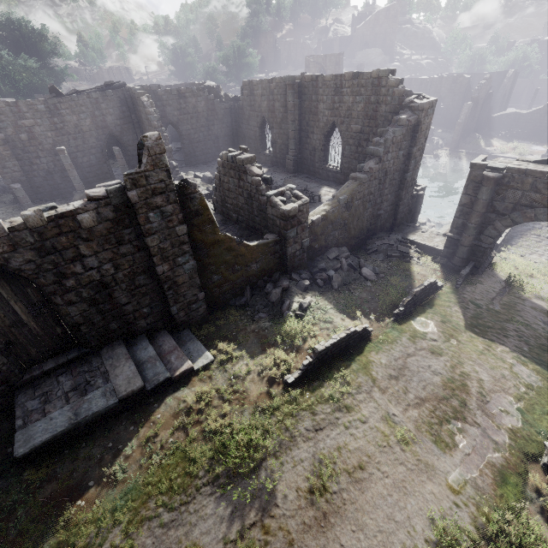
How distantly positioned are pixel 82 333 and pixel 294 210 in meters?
8.86

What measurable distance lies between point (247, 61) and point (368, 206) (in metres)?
75.0

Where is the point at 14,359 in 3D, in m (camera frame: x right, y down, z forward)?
(-7.77, 2.56, 8.22)

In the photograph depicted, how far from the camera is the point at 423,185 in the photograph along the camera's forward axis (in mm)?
19359

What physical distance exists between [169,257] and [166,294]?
1418mm

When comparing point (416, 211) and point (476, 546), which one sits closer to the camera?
point (476, 546)

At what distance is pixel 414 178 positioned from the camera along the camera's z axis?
17.3 m

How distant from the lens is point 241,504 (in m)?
6.20

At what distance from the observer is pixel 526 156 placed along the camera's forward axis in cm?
3459

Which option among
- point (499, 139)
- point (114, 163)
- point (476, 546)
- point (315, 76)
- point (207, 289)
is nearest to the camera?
point (476, 546)

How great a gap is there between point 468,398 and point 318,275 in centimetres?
730

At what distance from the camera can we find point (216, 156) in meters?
29.3

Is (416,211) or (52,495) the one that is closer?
(52,495)

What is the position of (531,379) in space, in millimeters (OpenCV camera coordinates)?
(8386, 3446, 8930)

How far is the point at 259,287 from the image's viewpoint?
41.6 feet

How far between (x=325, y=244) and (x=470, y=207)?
739 centimetres

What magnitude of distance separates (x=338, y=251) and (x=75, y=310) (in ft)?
39.6

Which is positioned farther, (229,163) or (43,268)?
(229,163)

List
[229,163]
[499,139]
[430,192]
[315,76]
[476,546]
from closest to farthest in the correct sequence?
1. [476,546]
2. [229,163]
3. [315,76]
4. [430,192]
5. [499,139]

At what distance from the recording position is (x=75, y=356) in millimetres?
9047

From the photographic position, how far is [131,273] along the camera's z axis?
29.3 feet

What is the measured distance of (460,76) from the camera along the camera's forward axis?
142 ft

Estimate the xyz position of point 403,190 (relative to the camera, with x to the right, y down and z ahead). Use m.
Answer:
(8.12, -5.23, 17.16)
